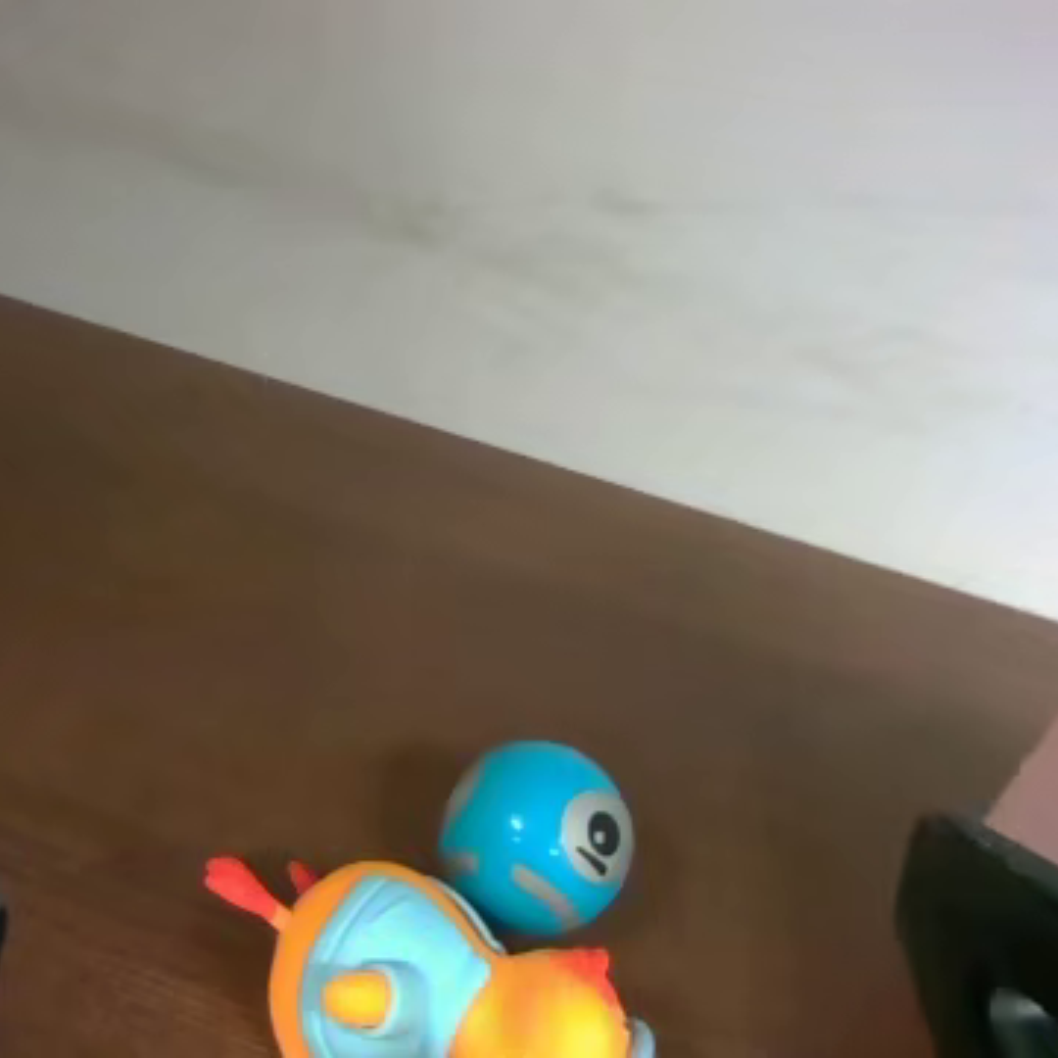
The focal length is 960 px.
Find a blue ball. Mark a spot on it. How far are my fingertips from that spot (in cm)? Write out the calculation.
Where the fingertips would meet: pixel (450, 869), depth ≈ 9.5 cm
Blue ball: pixel (536, 821), depth ≈ 27.6 cm
Ahead = object depth - fingertip depth = 27.6 - 9.5 = 18.1 cm
Right of the fingertips ≈ 2.3 cm
Down from the fingertips ≈ 5.0 cm
Distance = sqrt(ahead^2 + right^2 + down^2) = sqrt(18.1^2 + 2.3^2 + 5.0^2) = 18.9 cm
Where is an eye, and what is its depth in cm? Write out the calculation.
Pixel: (595, 824)
Edge pixels: (598, 792), (598, 883)
Span in pixels = 883 - 792 = 91 px
Physical span ≈ 2.6 cm
Distance from the camera = focal length * physical span / span in pixels = 960 * 2.6 / 91 = 27.4 cm
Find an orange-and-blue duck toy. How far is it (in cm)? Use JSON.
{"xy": [401, 985], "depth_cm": 22.2}
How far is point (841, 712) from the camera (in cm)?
45.8
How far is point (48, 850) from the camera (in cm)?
29.0
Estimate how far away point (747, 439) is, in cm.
60.0
